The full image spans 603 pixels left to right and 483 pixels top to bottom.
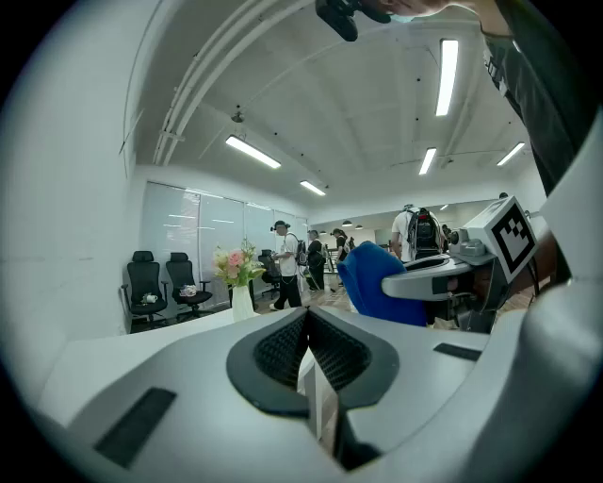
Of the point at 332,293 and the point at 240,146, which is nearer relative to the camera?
the point at 240,146

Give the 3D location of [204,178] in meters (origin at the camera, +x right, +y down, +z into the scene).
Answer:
(-2.103, -1.286, 2.555)

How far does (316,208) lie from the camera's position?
568.9 centimetres

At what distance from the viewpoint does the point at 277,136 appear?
116.53 inches

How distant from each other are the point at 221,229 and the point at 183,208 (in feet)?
3.010

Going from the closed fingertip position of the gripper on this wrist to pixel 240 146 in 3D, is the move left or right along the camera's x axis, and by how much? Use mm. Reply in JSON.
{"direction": "left", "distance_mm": 1064}

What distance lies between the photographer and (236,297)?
440 millimetres

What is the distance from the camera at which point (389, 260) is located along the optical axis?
0.170 metres

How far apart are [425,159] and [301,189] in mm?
3958

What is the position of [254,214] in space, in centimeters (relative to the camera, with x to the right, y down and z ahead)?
(-131.7, -66.0, 371.8)

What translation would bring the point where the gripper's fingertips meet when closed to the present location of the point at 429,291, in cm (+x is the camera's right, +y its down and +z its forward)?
(12.1, 0.0, 0.4)

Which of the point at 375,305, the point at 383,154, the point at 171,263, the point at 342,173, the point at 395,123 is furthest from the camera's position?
the point at 342,173

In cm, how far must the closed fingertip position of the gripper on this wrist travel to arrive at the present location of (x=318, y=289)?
373.7

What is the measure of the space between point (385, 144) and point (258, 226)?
164.36 inches

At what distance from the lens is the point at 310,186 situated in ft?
12.449

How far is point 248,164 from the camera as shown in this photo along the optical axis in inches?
139.12

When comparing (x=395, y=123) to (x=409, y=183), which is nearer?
(x=395, y=123)

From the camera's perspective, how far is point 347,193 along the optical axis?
510.4 cm

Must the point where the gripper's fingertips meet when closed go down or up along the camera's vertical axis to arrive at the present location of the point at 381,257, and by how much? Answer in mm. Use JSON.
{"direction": "up", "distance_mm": 29}

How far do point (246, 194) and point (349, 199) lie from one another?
356.9 cm

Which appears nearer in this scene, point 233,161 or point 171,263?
point 171,263

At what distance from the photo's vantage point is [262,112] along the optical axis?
2.256 m

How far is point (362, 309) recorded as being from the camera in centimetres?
16.8

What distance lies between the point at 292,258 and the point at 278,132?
288.1cm

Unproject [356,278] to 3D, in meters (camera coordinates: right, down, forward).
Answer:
(0.070, 0.053, 0.178)

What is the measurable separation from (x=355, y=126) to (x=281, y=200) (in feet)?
10.226

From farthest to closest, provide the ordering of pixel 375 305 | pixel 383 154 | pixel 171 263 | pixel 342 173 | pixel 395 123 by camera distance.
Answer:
pixel 342 173 → pixel 383 154 → pixel 395 123 → pixel 171 263 → pixel 375 305
